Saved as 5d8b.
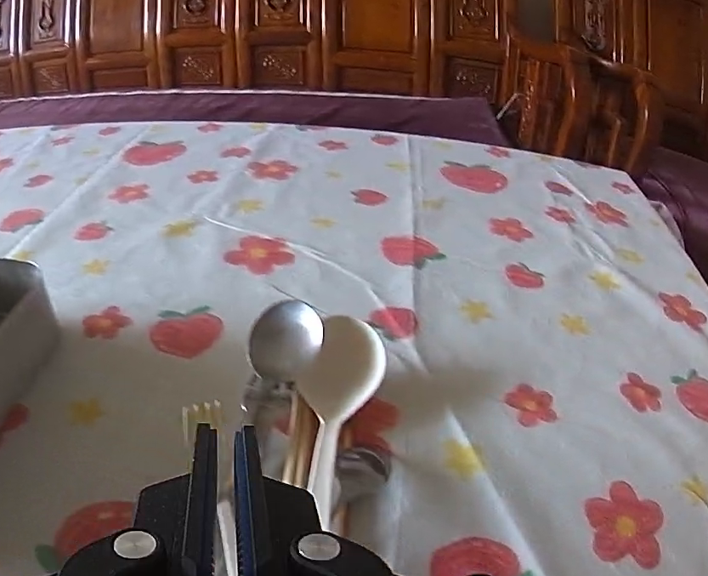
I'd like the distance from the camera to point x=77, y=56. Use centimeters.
125.1
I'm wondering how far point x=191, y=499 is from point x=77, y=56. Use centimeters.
155.0
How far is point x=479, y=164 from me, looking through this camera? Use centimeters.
61.5
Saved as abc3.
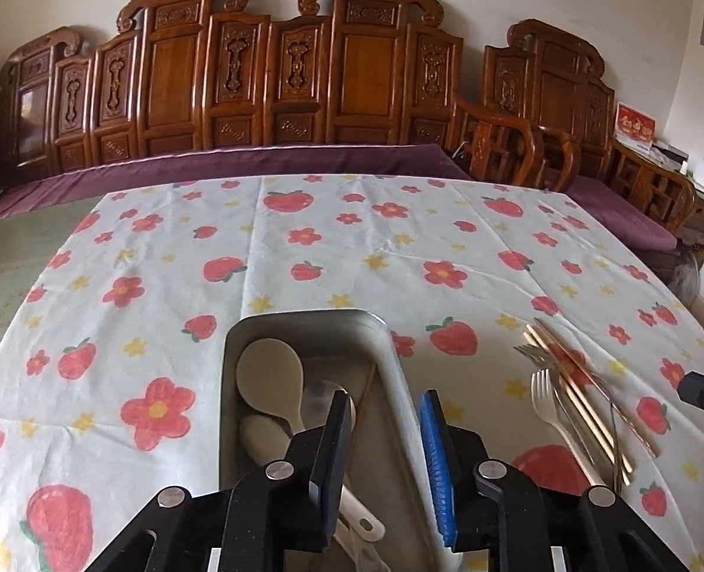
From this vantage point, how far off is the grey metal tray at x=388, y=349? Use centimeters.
26.5
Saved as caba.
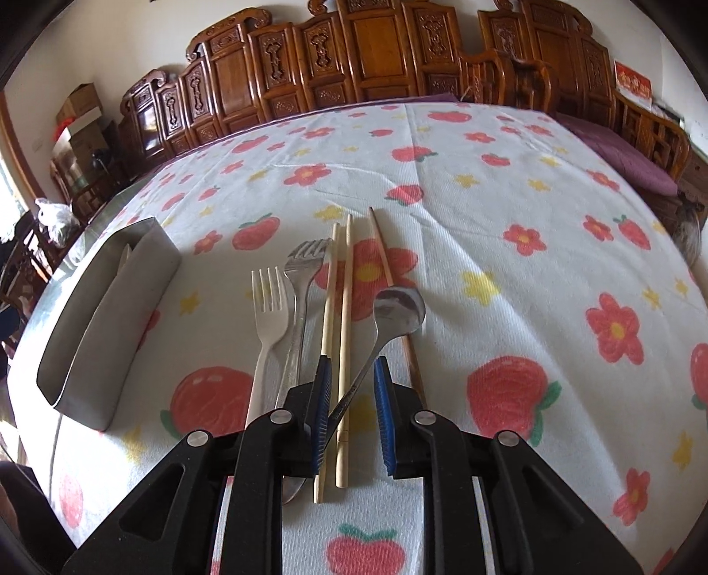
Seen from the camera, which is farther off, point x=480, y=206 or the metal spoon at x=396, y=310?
point x=480, y=206
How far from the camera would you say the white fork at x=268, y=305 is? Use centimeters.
17.2
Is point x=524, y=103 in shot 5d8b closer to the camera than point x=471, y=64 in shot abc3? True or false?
true
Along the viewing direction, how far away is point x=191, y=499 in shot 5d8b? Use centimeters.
9.1
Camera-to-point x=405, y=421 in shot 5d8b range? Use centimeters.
29.4
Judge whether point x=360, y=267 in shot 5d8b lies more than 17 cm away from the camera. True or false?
true
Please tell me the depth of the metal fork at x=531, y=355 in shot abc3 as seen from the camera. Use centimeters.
31.3
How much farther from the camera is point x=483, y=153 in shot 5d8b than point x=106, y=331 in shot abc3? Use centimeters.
33.1
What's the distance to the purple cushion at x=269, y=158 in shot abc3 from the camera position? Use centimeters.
104.5
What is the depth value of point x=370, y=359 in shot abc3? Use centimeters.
30.1
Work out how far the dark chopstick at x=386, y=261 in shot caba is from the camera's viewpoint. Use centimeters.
18.2
